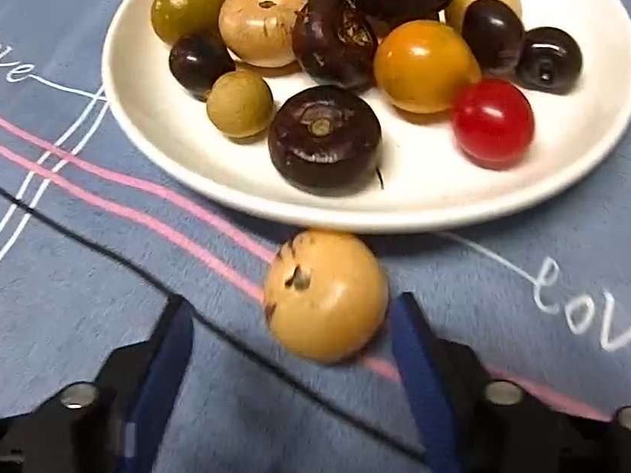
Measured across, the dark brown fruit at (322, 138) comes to 4.0 cm.
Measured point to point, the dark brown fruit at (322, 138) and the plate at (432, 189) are 4.4 cm apart.
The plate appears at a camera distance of 16.3 cm.
